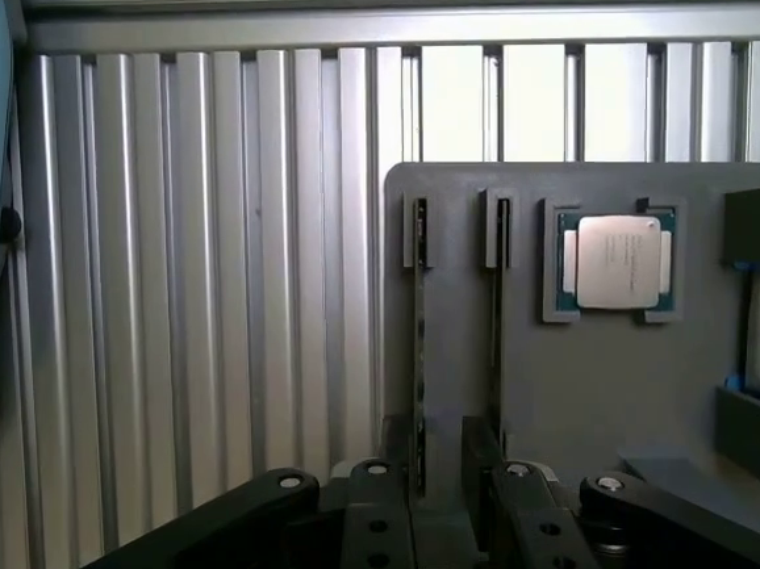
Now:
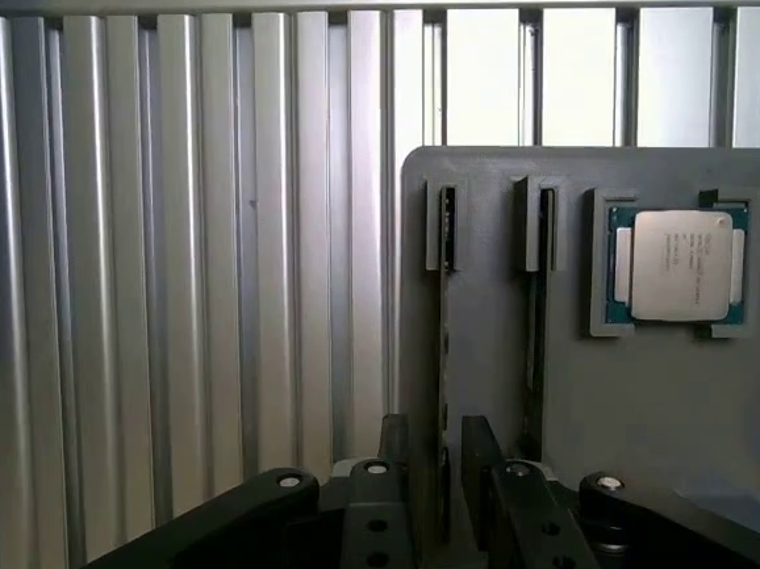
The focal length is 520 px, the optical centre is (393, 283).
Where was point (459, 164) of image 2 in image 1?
[432, 178]
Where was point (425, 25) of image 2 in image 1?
[404, 59]
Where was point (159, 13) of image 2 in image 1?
[177, 51]
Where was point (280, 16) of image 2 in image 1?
[280, 53]
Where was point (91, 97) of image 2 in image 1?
[120, 124]
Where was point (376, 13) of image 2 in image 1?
[362, 50]
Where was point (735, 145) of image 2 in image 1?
[667, 158]
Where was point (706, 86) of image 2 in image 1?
[642, 109]
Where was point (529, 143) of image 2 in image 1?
[493, 159]
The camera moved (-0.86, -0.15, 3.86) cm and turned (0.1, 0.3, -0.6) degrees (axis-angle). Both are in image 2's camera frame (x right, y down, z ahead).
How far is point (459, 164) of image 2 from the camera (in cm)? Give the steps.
Same point in image 1: (432, 178)
Lens distortion: small
With the camera's turn undone = (432, 178) rotated by (-0.1, -0.3, 0.6) degrees = (430, 179)
Parallax in x = 430 - 459 = -29 px
Pixels from centre = 430 - 393 = 37 px
Depth = (focal length * move right - pixels from centre * move ahead) / parallax = (520 * (-0.86) - 37 * 3.86) / (-29) = (-447.2 - 142.82) / (-29) = -590.02 / (-29) = 20.3 cm
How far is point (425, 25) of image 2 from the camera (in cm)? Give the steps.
Same point in image 1: (404, 59)
Lens distortion: small
With the camera's turn undone = (404, 59) rotated by (-0.1, -0.3, 0.6) degrees = (404, 60)
Parallax in y = 60 - 25 = 35 px
Pixels from centre = 60 - 283 = -223 px
Depth = (focal length * move down - pixels from centre * move ahead) / parallax = (520 * (-0.15) - (-223) * 3.86) / 35 = (-78 - (-860.78)) / 35 = 782.78 / 35 = 22.4 cm
